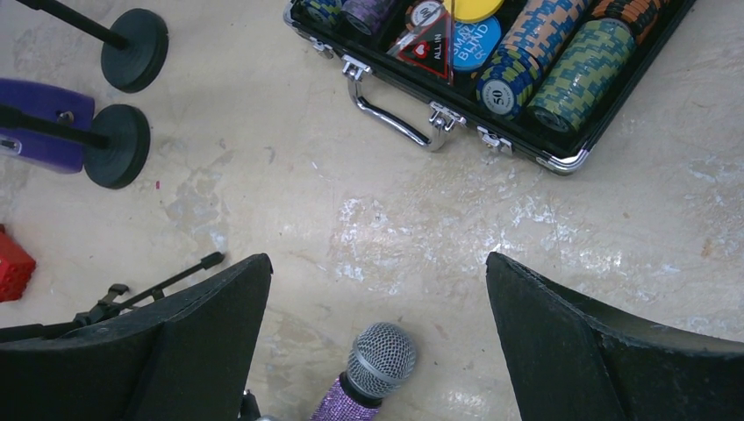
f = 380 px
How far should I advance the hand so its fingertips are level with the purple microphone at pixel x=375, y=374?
About 21mm along the axis.
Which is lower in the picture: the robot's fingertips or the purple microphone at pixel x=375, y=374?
The purple microphone at pixel x=375, y=374 is lower in the picture.
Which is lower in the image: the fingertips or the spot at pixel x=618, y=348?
In the image, the spot at pixel x=618, y=348 appears lower than the fingertips.
